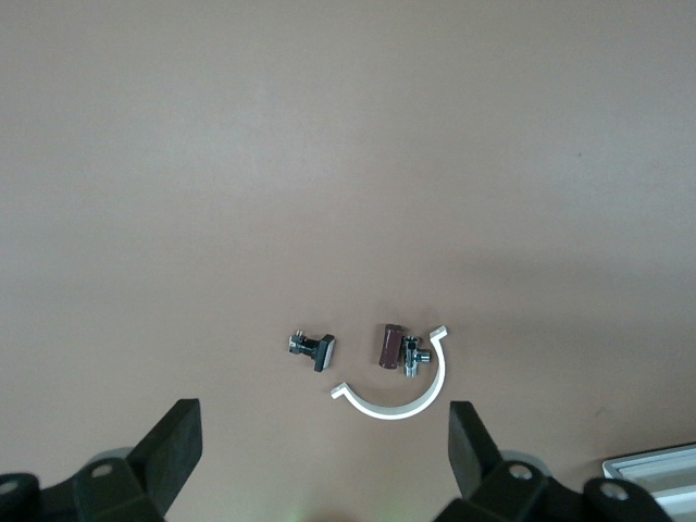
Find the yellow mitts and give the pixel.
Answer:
I don't see any yellow mitts in this image.
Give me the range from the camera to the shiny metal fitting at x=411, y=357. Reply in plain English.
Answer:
The shiny metal fitting at x=411, y=357 lies at roughly 62.0 cm from the camera.
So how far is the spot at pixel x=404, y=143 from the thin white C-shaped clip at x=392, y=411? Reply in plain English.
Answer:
The spot at pixel x=404, y=143 and the thin white C-shaped clip at x=392, y=411 are 39.9 cm apart.
